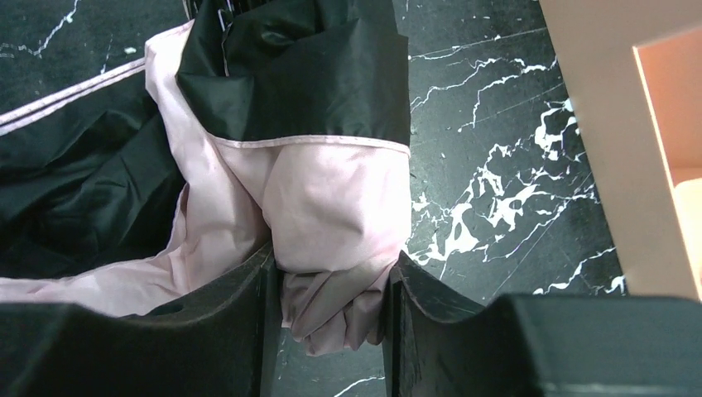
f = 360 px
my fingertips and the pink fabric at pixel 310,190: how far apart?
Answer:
Approx. 0.053 m.
